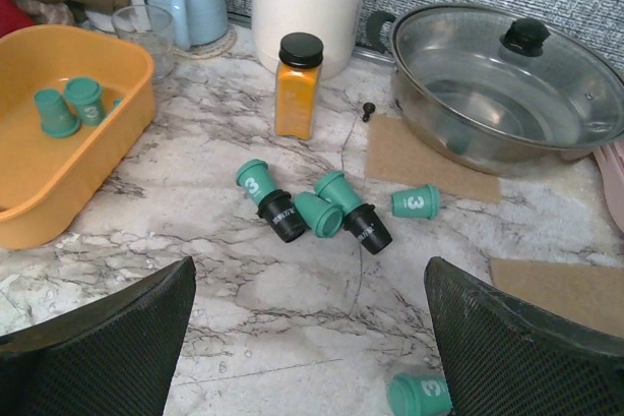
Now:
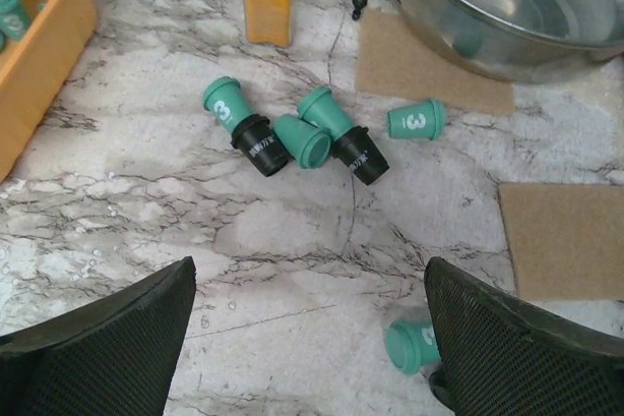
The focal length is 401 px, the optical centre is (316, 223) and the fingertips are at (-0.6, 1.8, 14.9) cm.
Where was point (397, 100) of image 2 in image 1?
[400, 185]
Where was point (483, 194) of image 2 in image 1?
[476, 268]
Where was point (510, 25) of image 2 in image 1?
[491, 129]
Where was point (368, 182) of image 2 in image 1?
[374, 252]
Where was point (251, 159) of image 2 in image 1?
[273, 226]
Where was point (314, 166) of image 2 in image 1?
[327, 235]
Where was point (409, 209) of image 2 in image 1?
[410, 277]
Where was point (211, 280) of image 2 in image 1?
[231, 329]
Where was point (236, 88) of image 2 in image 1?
[264, 169]
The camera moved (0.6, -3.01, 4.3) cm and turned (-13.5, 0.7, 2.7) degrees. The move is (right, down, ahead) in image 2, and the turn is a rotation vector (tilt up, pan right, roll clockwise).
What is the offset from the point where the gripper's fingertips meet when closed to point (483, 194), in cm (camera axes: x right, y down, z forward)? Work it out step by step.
Same point in image 1: (476, 268)
Lens distortion: small
With the camera's turn undone = (476, 268) rotated by (13.5, -0.7, -2.7) degrees = (471, 166)
Shift in y = 166 - 194 = -28 px
Pixels from centre = 166 - 223 = -57 px
Depth = (focal length * move down - pixels from centre * move ahead) / shift = (401 * (-3.01) - (-57) * 4.3) / (-28) = (-1207.01 - (-245.1)) / (-28) = -961.91 / (-28) = 34.4 cm
Right of the camera: about 14.5 cm
Down from the camera: about -2.4 cm
Offset = (right, down, depth) - fingertips = (14.5, -2.4, 34.4) - (-0.6, 1.8, 14.9) = (15.1, -4.2, 19.5) cm
Between the fingers? no
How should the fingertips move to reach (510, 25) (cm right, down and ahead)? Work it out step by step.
Same point in image 1: (491, 129)
Lens distortion: small, but the parallax is too slight for a reliable depth
Estimated depth: about 29.2 cm
Right of the camera: about 14.4 cm
Down from the camera: about -14.6 cm
Offset = (right, down, depth) - fingertips = (14.4, -14.6, 29.2) - (-0.6, 1.8, 14.9) = (15.0, -16.4, 14.3) cm
Between the fingers? no
